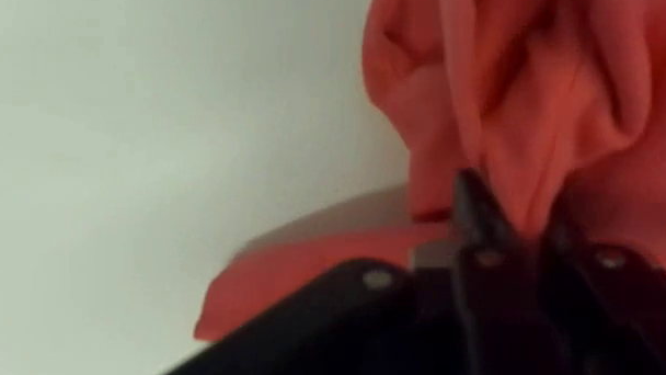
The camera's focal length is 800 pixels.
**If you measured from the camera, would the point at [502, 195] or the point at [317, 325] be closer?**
The point at [317, 325]

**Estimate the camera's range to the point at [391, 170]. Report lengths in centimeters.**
23.5 cm

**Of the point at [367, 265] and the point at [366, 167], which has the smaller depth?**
The point at [367, 265]

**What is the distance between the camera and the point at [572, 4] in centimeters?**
17.0 cm

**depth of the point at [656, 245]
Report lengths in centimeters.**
18.0 cm

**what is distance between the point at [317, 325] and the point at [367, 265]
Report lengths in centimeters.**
1.7 cm

